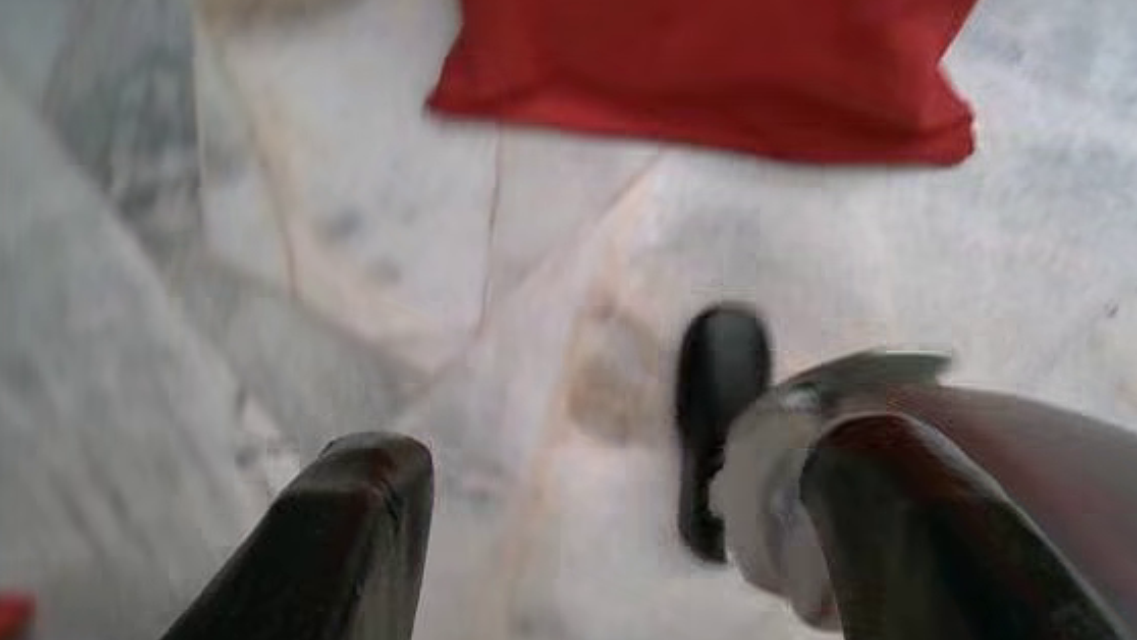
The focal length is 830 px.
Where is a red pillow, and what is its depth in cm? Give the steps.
Pixel: (767, 39)
Endpoints: (455, 44), (946, 44)
Apparent span = 946 - 455 = 491 px
True span: about 32.4 cm
Distance = focal length * true span / apparent span = 830 * 32.4 / 491 = 54.8 cm
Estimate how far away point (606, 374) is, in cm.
64.0
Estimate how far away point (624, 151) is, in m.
0.63
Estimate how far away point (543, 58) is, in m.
0.56
